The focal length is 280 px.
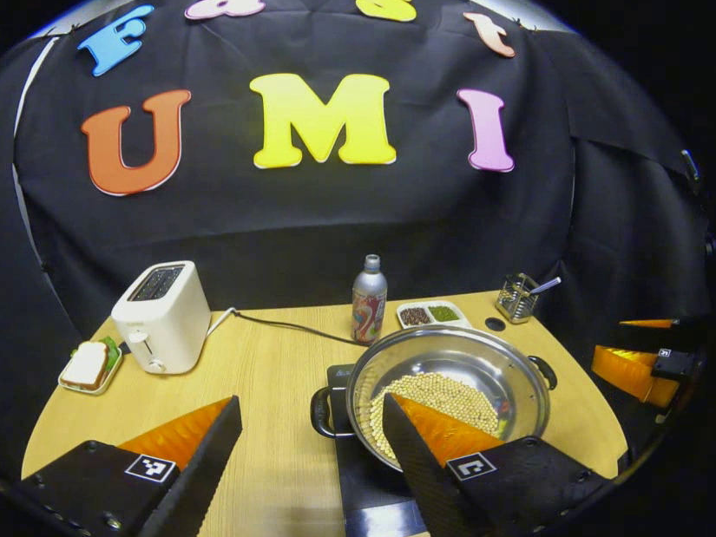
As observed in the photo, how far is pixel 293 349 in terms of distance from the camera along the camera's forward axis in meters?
0.16

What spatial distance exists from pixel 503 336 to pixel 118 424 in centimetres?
25.2

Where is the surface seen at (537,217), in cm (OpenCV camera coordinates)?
(21.1, -7.0, 27.0)

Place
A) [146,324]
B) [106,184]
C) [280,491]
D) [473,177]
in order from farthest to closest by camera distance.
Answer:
[473,177] > [106,184] > [146,324] > [280,491]

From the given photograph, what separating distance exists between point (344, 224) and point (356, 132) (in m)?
0.09

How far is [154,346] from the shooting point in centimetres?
10.9

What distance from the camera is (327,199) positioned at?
0.715ft

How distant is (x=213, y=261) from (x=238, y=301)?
4.7 centimetres

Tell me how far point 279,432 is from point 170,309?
8.7 cm

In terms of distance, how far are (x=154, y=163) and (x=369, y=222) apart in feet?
0.62

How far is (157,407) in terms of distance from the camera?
0.10m

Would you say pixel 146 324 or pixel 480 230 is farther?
pixel 480 230

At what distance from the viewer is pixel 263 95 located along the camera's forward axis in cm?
16.8

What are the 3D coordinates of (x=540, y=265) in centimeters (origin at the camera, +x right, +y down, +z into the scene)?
(23.4, -0.9, 30.0)

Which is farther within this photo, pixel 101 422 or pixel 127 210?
pixel 127 210

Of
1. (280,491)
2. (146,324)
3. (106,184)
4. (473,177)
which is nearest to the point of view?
(280,491)

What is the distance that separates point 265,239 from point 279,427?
16.4cm

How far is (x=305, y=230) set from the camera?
22.4cm

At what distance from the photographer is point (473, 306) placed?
0.705 feet

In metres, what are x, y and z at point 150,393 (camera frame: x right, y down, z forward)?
(-0.112, 0.078, 0.106)

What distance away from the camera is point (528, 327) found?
0.19 metres

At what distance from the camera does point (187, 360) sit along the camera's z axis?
0.12 m

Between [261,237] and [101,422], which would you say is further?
[261,237]
